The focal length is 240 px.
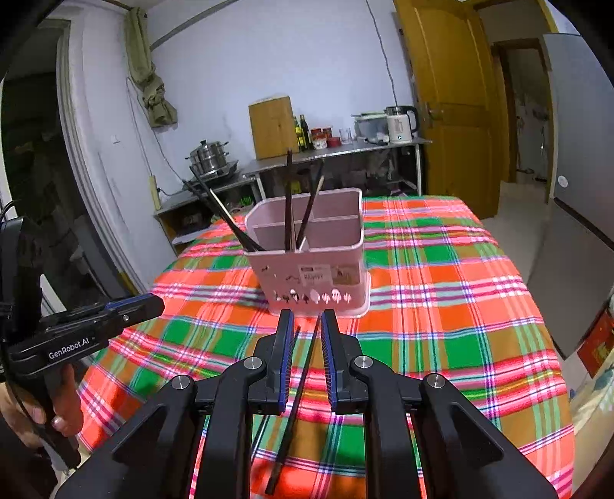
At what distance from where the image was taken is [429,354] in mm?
224

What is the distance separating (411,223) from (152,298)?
460 millimetres

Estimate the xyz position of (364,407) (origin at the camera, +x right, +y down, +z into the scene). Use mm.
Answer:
(19, 49, 64)

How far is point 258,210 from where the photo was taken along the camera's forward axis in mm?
334

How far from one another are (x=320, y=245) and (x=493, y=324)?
253mm

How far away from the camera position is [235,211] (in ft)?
4.58

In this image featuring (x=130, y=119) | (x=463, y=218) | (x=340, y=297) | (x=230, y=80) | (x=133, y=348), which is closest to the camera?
(x=340, y=297)

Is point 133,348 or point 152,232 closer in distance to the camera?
point 133,348

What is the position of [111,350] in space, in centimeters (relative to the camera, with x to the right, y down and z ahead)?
(-37.6, 18.0, 31.8)

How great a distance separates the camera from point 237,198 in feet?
4.64

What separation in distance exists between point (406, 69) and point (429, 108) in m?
0.52

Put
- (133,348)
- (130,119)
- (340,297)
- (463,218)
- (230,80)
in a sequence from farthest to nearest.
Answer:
(230,80)
(130,119)
(463,218)
(133,348)
(340,297)

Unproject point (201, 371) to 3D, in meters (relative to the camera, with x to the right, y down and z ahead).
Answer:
(-0.142, 0.155, 0.274)

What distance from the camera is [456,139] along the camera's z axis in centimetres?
127.8

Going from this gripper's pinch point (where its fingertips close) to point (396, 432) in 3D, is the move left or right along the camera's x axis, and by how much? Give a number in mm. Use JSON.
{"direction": "right", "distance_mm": 23}

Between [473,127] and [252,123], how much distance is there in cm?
166.4

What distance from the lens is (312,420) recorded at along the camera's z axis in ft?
0.65

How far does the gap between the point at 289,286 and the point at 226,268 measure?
21.6 cm

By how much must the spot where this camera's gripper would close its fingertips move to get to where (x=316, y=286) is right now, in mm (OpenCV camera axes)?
(13, -1, 163)

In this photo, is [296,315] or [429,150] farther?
[429,150]

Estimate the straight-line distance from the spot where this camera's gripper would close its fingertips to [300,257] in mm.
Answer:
143

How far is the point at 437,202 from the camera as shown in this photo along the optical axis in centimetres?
54.1

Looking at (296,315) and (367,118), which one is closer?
(296,315)

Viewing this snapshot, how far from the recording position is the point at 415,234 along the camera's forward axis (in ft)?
1.35

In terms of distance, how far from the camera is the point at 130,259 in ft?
3.77

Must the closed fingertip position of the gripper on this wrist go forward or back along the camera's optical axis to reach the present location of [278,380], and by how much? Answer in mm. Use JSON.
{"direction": "back", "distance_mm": 57}

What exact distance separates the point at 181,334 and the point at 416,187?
1.59m
